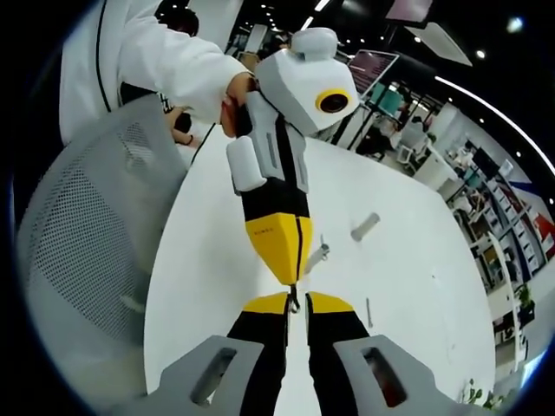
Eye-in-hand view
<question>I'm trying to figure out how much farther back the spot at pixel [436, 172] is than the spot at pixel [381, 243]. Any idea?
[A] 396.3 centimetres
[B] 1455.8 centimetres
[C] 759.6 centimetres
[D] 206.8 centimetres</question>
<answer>D</answer>
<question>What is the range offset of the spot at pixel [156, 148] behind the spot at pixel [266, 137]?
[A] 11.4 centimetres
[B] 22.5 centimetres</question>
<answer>A</answer>
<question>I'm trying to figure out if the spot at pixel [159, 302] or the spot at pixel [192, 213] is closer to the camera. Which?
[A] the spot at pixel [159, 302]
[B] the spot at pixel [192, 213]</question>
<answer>A</answer>
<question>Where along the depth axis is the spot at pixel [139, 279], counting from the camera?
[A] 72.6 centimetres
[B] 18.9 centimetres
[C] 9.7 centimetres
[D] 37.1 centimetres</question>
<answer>B</answer>
